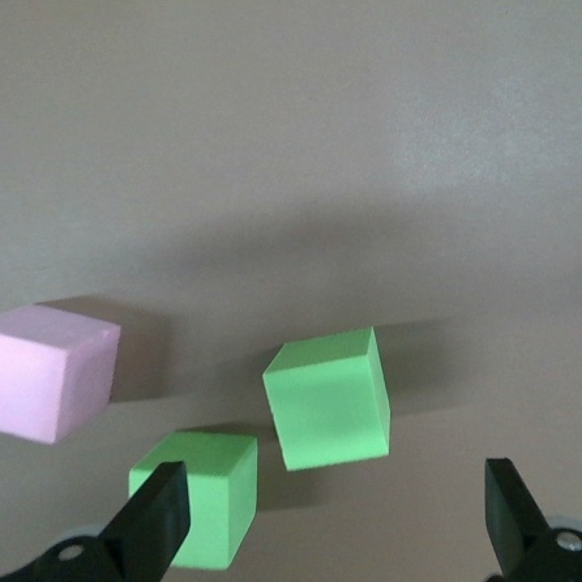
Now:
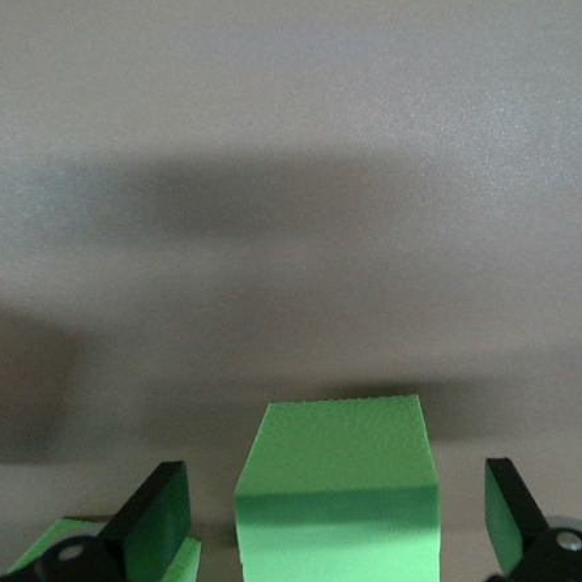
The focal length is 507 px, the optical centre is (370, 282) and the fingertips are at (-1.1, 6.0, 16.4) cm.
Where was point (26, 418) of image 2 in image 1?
[148, 370]
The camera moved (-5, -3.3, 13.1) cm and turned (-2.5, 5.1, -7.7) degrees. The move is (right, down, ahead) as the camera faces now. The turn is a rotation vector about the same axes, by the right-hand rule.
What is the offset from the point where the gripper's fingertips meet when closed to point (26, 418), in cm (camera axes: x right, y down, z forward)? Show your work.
Same point in image 1: (148, 370)
Lens distortion: small
Corrected for the turn = (148, 370) rotated by (2.5, -5.1, 7.7) degrees = (85, 316)
Parallax in y = 316 − 418 = -102 px
Pixels from centre = 316 − 282 = 34 px
Depth = (focal length × move down − pixels from centre × move ahead) ÷ parallax = (507 × (-3.3) − 34 × 13.1) ÷ (-102) = (-1673.1 − 445.4) ÷ (-102) = -2118.5 ÷ (-102) = 20.8 cm
Right of the camera ≈ -14.3 cm
Down from the camera ≈ 5.6 cm
From the fingertips = (right, down, depth) − fingertips = (-14.3, 5.6, 20.8) − (-1.1, 6.0, 16.4) = (-13.2, -0.4, 4.4) cm
Between the fingers? no
